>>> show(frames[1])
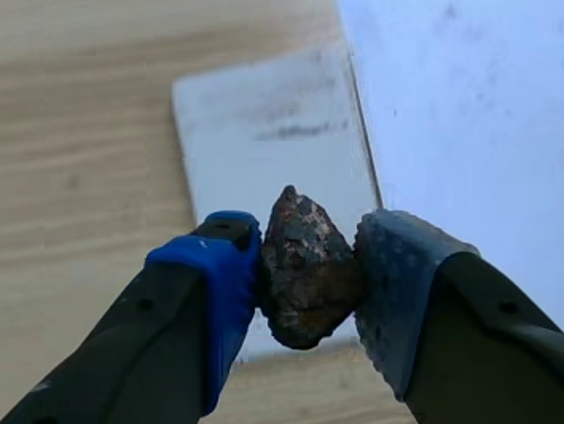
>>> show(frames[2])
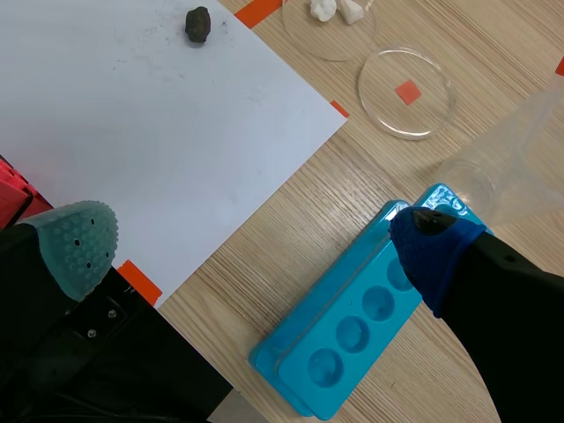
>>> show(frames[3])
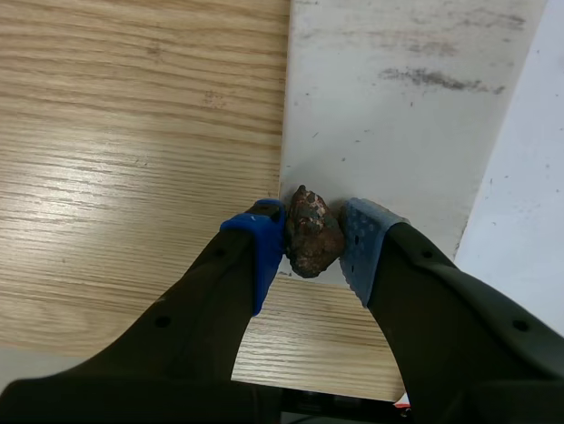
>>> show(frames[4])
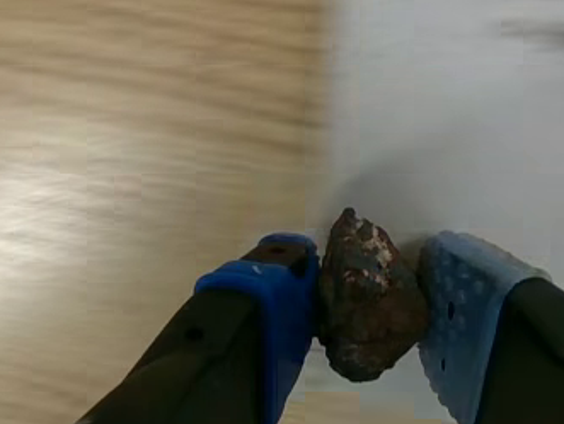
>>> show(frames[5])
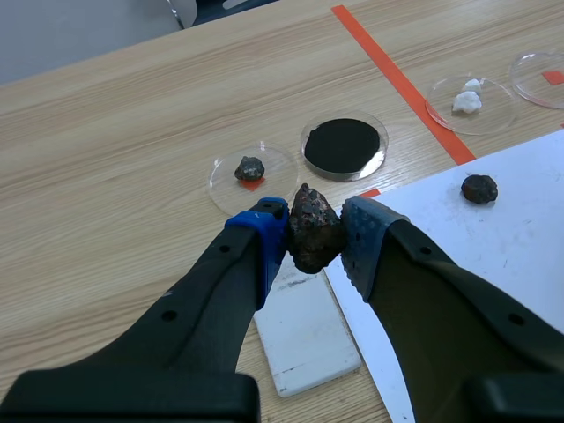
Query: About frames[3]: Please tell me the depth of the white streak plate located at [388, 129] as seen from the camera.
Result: about 102 millimetres
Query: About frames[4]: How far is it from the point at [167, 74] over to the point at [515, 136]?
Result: about 64 millimetres
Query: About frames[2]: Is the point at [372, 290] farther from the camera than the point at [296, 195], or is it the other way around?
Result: the point at [296, 195]
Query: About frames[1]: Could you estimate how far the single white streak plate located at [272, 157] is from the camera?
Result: about 215 millimetres
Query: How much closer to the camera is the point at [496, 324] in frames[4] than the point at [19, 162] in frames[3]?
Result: 23 millimetres
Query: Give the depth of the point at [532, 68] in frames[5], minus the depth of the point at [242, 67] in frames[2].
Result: 95 millimetres
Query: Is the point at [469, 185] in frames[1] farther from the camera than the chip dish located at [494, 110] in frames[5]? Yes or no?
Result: no
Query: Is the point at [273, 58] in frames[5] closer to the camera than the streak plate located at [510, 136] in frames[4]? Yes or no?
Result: no
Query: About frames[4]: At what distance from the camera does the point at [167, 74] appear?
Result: about 129 millimetres
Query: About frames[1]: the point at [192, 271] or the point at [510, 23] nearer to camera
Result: the point at [192, 271]
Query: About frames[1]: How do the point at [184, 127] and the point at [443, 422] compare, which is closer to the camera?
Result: the point at [443, 422]
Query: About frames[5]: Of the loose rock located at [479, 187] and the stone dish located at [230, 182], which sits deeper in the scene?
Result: the stone dish
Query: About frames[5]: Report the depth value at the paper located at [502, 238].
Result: about 281 millimetres
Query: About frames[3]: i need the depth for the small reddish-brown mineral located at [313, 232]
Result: about 124 millimetres
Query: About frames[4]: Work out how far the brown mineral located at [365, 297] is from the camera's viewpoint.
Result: about 125 millimetres
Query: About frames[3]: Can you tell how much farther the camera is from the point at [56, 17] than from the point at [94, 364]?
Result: about 42 millimetres
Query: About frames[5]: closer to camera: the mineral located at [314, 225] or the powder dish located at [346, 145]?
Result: the mineral
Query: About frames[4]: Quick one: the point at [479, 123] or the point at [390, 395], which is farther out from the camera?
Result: the point at [390, 395]
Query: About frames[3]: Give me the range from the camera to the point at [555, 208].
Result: about 119 millimetres
